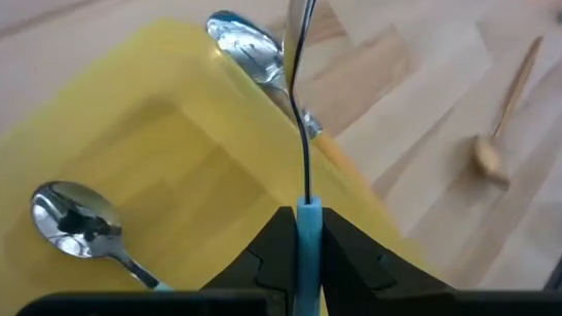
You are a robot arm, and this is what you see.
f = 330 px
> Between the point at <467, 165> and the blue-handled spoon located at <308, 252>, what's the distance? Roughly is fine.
0.25 m
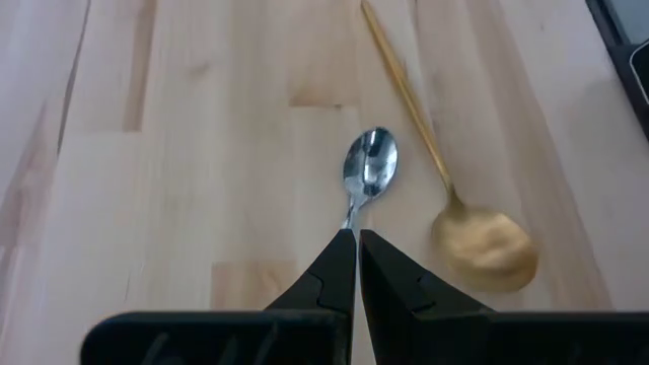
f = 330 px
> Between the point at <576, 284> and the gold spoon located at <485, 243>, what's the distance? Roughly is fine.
0.06 m
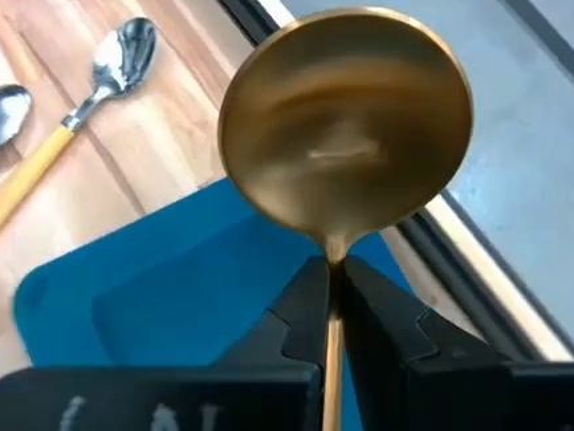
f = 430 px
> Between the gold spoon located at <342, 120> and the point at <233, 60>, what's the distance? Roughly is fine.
0.25 m
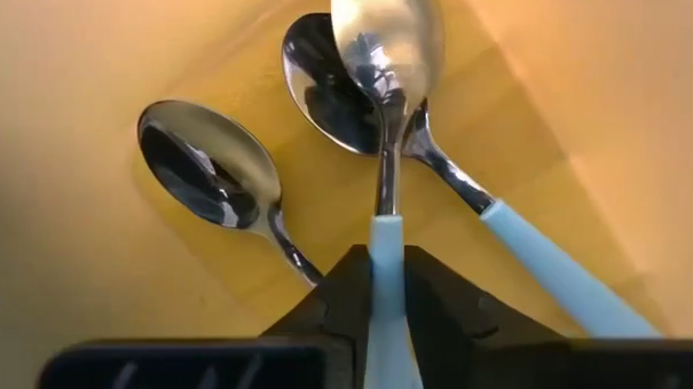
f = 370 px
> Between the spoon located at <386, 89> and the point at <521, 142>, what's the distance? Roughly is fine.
0.04 m
